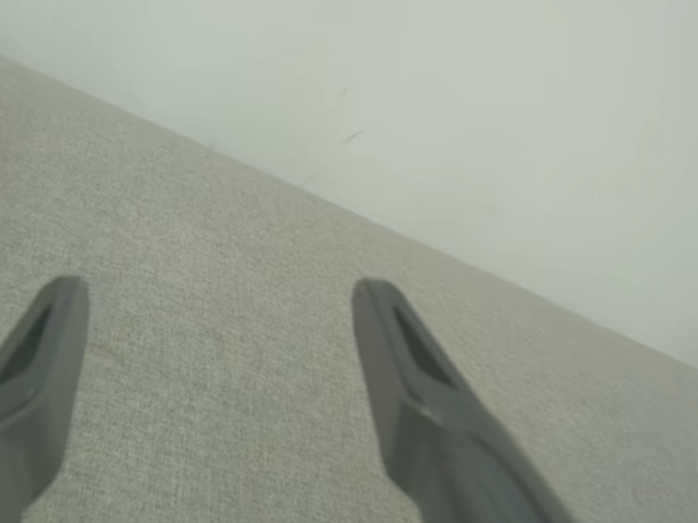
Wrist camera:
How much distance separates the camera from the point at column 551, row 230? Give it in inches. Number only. 31.1
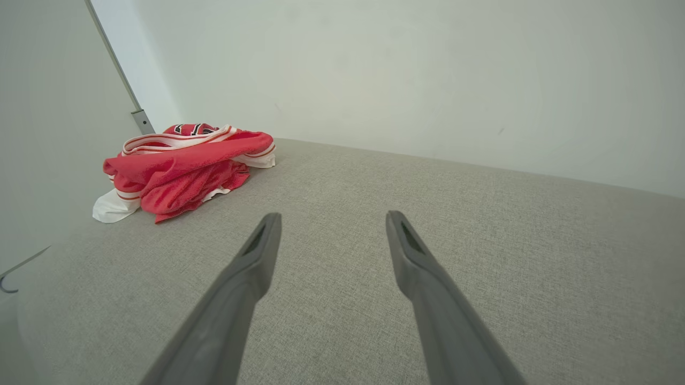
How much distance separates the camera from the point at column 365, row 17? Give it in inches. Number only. 20.4
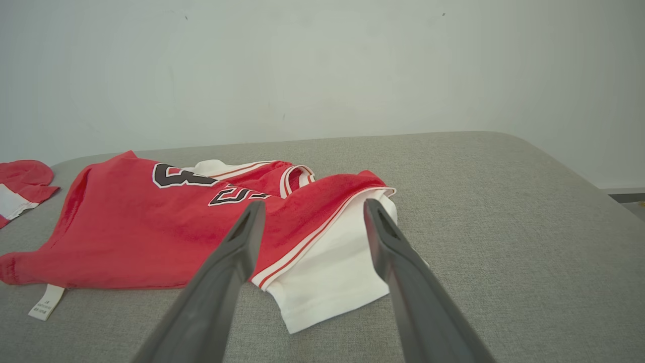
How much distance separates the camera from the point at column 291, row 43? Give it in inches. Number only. 22.3
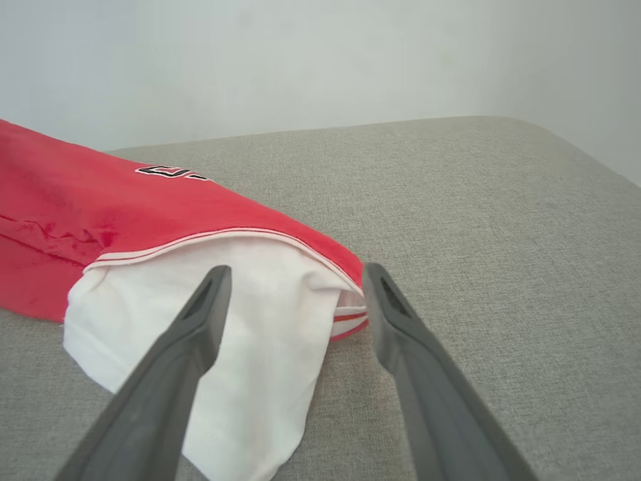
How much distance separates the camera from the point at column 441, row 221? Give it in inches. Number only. 9.9
